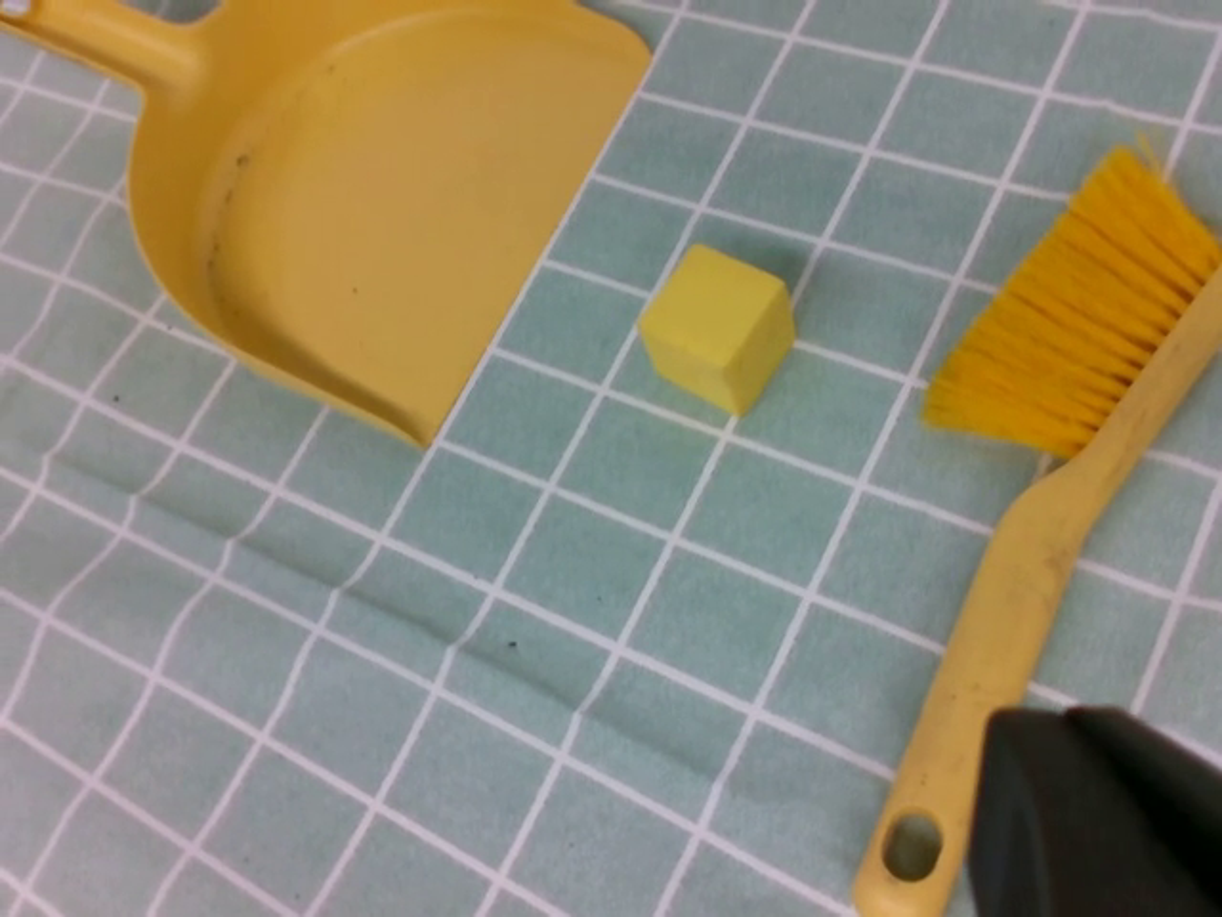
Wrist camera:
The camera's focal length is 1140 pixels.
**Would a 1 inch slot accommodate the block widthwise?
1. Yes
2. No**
2.

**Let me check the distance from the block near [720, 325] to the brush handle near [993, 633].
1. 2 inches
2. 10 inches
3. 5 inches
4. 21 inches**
3.

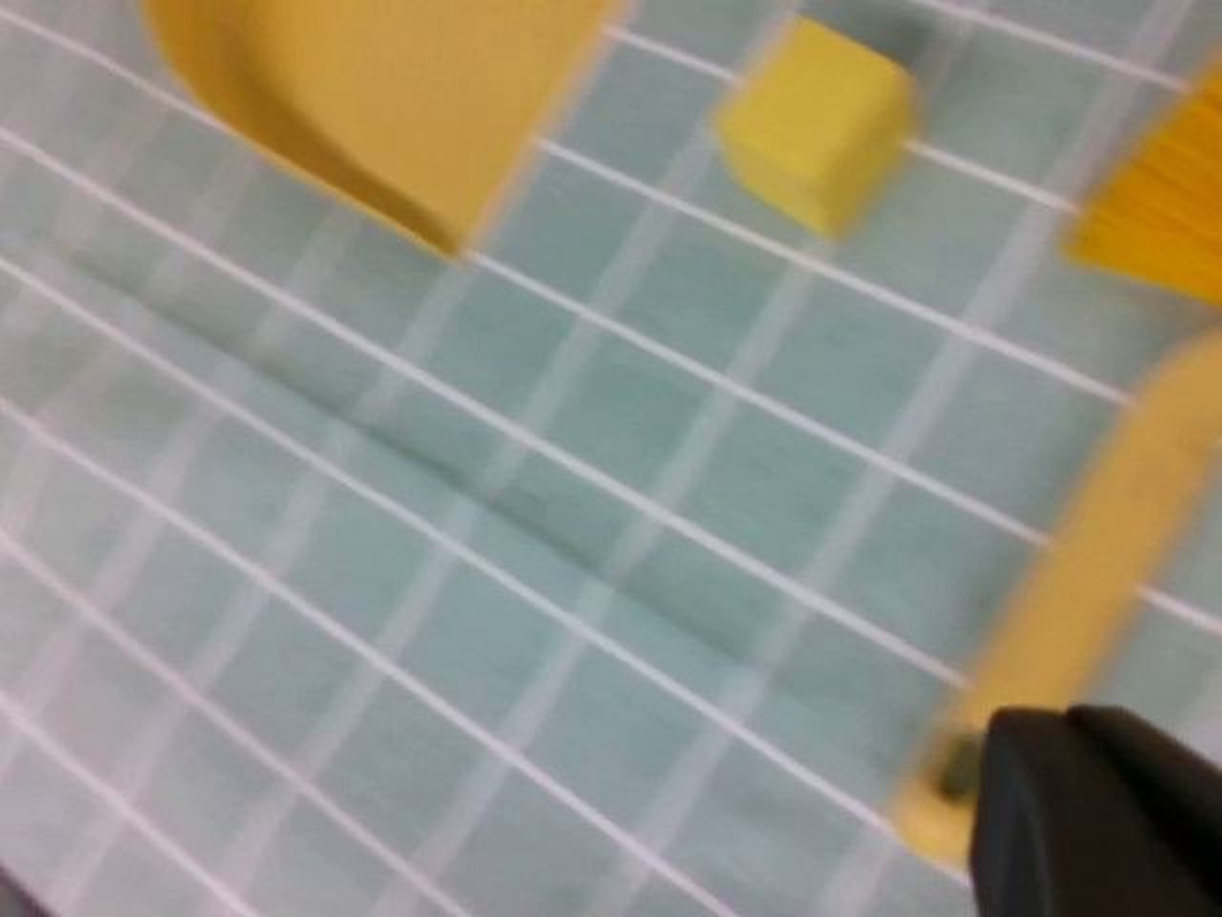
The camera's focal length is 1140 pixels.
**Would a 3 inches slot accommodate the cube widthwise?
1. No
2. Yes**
2.

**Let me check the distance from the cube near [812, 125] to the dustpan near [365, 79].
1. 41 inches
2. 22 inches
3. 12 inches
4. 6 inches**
4.

